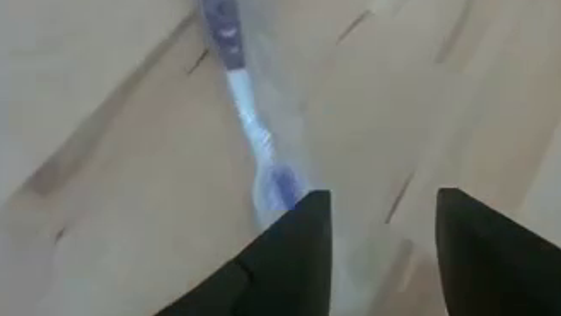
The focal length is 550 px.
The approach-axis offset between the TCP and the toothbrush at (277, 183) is 6.1 cm.
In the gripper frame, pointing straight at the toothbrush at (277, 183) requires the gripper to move down.
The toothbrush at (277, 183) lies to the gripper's left.
